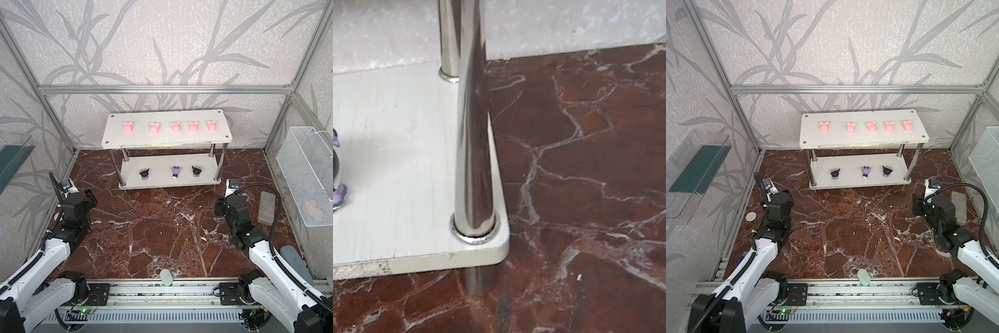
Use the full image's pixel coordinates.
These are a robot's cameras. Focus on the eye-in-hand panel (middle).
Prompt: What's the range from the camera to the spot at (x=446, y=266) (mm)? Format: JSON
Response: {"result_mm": 264}

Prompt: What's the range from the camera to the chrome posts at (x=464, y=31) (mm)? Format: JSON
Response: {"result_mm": 180}

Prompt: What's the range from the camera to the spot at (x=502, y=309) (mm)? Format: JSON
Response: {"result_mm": 302}

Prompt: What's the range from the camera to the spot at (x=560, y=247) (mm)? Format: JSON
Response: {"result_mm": 341}

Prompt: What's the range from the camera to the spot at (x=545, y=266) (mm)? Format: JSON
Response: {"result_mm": 328}

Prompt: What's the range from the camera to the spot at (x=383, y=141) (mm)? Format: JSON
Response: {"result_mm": 325}

